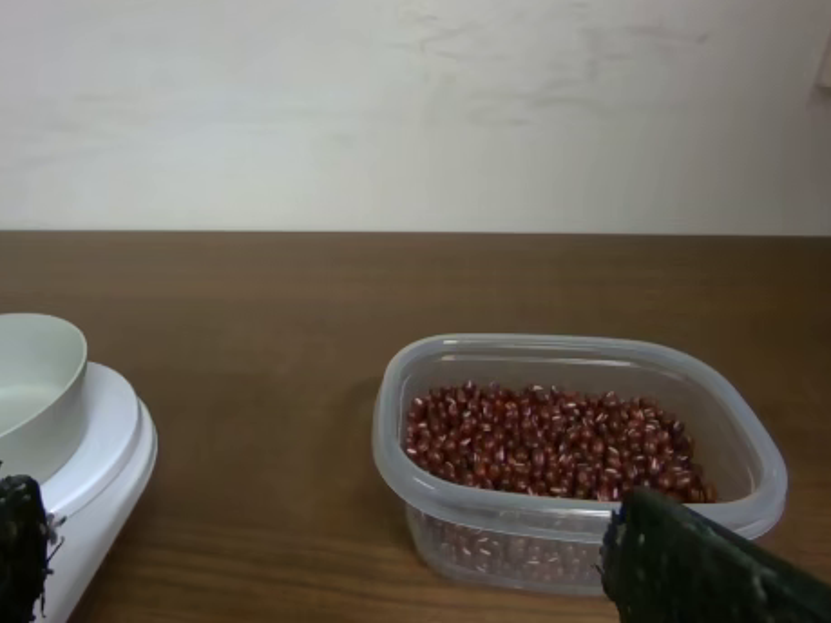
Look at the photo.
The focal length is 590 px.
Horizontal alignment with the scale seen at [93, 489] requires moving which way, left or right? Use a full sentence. Compared with the jaws, the scale seen at [93, 489] is off to the left.
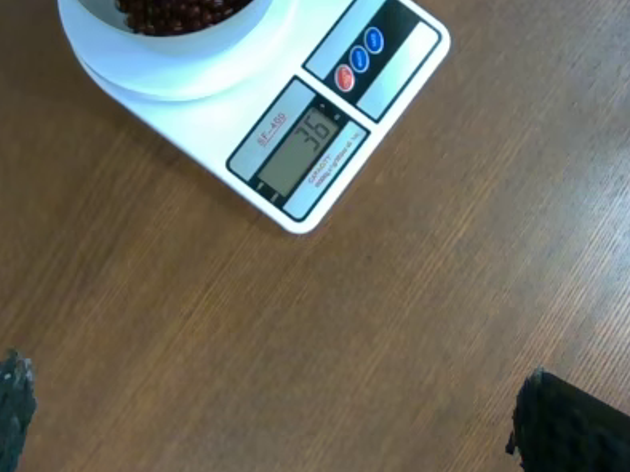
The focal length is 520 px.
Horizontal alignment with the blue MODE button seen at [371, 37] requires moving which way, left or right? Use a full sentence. Compared with the jaws, the blue MODE button seen at [371, 37] is off to the right.
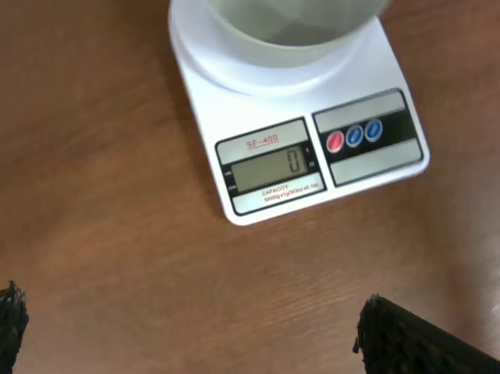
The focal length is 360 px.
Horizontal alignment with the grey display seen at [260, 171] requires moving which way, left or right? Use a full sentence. Compared with the jaws, the grey display seen at [260, 171] is off to the right.
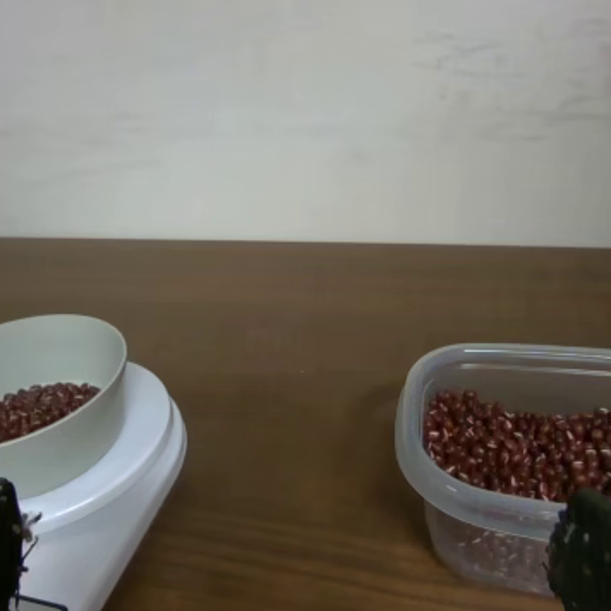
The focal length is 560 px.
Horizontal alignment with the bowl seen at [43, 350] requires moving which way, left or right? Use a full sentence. Compared with the jaws, the bowl seen at [43, 350] is off to the left.
